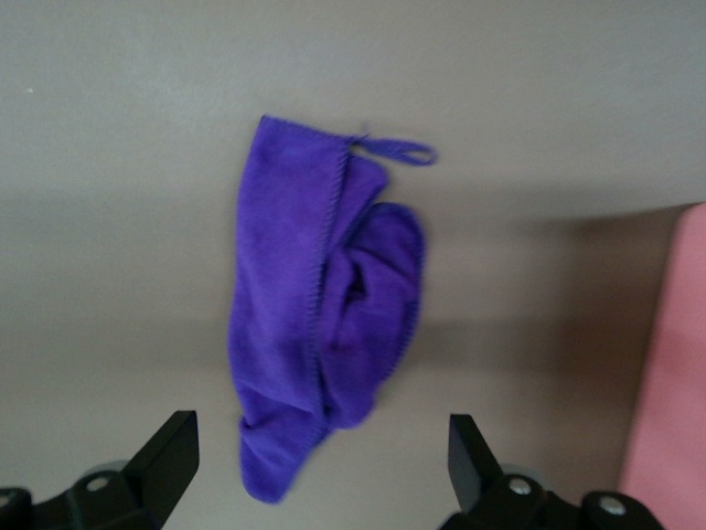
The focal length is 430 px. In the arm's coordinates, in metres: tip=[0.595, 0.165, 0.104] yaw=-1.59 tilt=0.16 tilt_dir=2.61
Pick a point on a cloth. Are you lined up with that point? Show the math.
Cloth: pixel (325, 320)
Going straight down, the gripper lands at: (345, 340)
Error right in the image ≈ -0.011 m
Error up in the image ≈ 0.011 m
Image right, in the arm's axes = (cos(yaw), sin(yaw)) = (cos(-1.59), sin(-1.59)) = (-0.019, -1.000)
Image up, in the arm's axes = (-sin(yaw), cos(yaw)) = (1.000, -0.019)
Move = error right × image right + error up × image up = -0.011 × (-0.019, -1.000) + 0.011 × (1.000, -0.019) = (0.011, 0.011) m
Goal = tip + move = (0.595, 0.165) + (0.011, 0.011) = (0.606, 0.176) m
Distance to move = √(0.011² + 0.011²) = 0.016 m
Lined up (within 0.02 m)? 0.016 < 0.02, so yes
